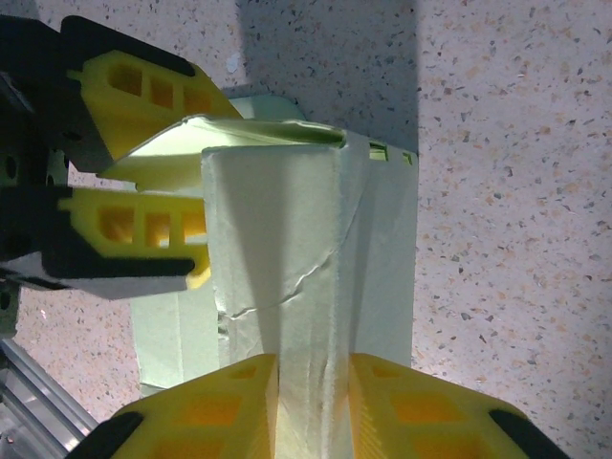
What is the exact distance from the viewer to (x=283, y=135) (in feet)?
0.302

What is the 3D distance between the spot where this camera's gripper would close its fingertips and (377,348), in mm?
31

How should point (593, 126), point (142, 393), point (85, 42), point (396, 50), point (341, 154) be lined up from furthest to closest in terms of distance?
point (142, 393) → point (396, 50) → point (593, 126) → point (85, 42) → point (341, 154)

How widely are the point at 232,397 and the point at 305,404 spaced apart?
27 mm

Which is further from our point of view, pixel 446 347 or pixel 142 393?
pixel 142 393

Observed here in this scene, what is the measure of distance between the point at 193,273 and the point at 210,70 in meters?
0.135

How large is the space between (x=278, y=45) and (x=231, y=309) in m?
0.143

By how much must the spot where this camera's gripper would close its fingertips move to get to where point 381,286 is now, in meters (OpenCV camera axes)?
(0.021, -0.019, 0.021)

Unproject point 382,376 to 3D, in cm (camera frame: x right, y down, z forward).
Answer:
(1.6, 2.9, 7.7)

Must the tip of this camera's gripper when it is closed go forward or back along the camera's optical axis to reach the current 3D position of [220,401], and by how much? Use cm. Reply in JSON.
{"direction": "back", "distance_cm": 2.2}

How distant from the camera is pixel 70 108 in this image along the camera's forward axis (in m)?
0.113

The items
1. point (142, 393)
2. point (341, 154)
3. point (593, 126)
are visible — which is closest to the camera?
point (341, 154)

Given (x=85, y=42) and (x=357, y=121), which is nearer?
(x=85, y=42)

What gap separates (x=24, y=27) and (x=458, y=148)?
15.4 centimetres

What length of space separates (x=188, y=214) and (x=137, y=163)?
0.027 metres

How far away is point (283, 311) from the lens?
9.0 centimetres

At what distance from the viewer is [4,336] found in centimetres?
11.3

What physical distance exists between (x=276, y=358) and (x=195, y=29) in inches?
7.44

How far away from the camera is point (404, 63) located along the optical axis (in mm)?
162

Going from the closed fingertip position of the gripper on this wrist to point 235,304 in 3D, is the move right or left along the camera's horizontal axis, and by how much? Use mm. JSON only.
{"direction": "left", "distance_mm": 19}

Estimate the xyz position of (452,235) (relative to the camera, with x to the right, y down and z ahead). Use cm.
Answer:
(6.4, 0.1, 16.4)

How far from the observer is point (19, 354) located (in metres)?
0.321

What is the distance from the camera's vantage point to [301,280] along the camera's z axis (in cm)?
8.7

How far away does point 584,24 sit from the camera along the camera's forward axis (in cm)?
13.5

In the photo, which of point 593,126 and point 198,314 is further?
point 198,314

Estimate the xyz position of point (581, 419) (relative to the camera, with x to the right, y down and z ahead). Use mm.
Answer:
(114, 77, 154)

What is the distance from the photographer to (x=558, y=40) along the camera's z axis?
0.139 meters
